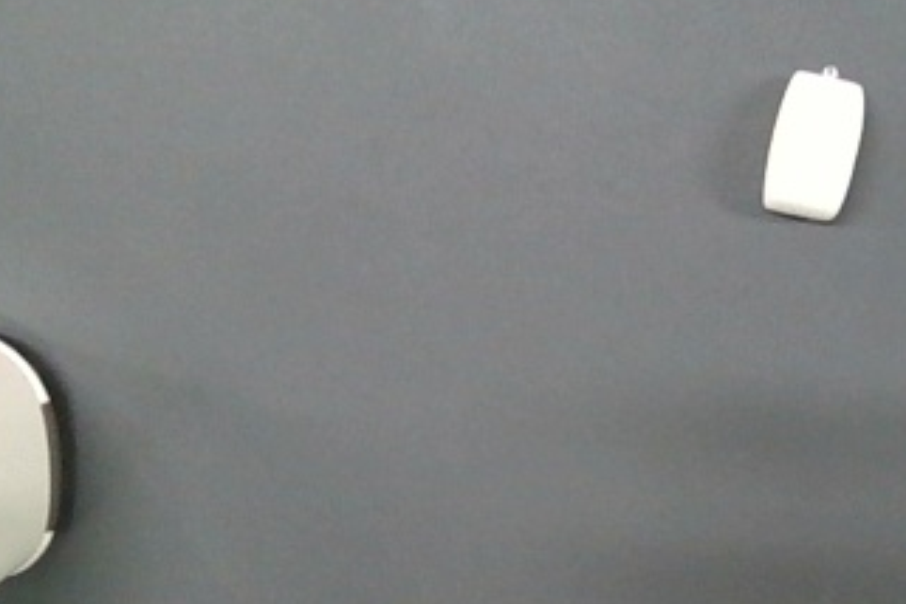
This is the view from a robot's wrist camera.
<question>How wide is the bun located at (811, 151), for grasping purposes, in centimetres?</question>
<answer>It measures about 4.0 cm.</answer>
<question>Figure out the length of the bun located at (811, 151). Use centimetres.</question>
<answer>Maybe 7.0 cm.</answer>
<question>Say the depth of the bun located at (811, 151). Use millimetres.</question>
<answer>I'd say 484 mm.</answer>
